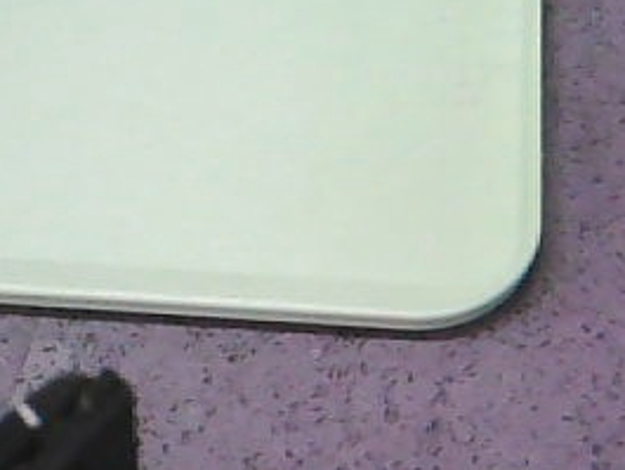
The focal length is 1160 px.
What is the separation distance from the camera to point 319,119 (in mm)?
359

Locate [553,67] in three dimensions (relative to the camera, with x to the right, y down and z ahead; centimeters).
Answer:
(7.8, -5.4, 37.0)

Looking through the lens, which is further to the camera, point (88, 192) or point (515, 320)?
point (88, 192)

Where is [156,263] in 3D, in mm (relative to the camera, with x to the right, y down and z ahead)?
(-42, 7, 329)

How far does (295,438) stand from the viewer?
297 mm

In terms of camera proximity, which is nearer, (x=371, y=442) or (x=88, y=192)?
(x=371, y=442)

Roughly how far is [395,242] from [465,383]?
48 millimetres

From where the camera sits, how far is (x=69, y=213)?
342 millimetres

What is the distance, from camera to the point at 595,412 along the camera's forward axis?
0.966 ft

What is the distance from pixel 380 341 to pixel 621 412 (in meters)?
0.065

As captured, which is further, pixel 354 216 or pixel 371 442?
pixel 354 216

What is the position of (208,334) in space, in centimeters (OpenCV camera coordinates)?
(-2.7, 2.6, 31.6)

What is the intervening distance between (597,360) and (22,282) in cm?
15.5

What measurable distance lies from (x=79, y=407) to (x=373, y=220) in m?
0.230

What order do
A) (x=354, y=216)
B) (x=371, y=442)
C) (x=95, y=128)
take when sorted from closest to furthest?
1. (x=371, y=442)
2. (x=354, y=216)
3. (x=95, y=128)

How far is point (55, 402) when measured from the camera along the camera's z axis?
109 millimetres

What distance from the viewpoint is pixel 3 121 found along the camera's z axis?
0.365 m

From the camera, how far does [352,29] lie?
1.254ft

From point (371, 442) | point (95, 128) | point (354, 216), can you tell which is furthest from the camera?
point (95, 128)

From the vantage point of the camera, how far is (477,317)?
1.032 feet

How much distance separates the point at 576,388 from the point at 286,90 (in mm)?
133

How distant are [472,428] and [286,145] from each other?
4.21 inches

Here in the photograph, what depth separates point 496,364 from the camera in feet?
1.000
